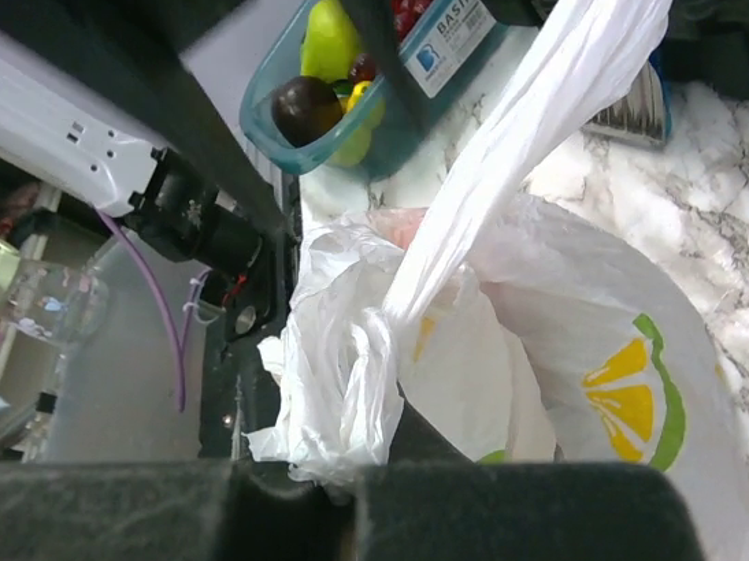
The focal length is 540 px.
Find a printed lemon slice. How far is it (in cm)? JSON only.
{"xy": [630, 390], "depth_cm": 20.1}
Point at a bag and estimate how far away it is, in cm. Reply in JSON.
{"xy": [619, 348], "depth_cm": 20.7}
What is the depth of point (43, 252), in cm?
239.9
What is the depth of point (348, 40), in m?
0.462
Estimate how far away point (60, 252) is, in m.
2.479
